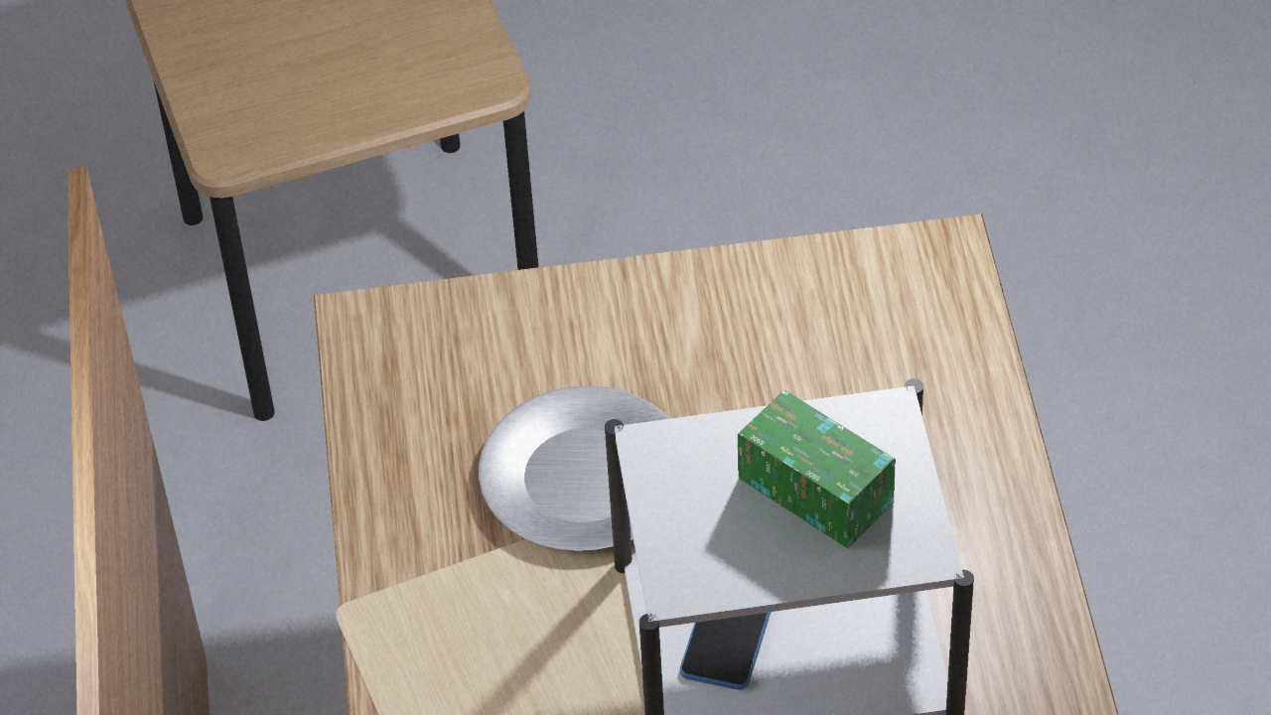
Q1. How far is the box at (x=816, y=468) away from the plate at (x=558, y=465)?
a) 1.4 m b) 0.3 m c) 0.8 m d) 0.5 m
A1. d

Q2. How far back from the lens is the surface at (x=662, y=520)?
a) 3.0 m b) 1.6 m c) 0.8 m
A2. a

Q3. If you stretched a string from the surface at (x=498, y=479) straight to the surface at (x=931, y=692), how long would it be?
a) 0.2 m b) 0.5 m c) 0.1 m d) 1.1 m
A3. b

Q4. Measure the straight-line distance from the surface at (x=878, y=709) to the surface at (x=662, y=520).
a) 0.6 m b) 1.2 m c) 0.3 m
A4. c

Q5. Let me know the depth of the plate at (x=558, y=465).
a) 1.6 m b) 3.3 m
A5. b

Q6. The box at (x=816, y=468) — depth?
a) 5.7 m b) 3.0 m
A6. b

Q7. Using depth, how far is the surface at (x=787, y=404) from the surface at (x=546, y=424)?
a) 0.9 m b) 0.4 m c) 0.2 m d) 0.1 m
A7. b

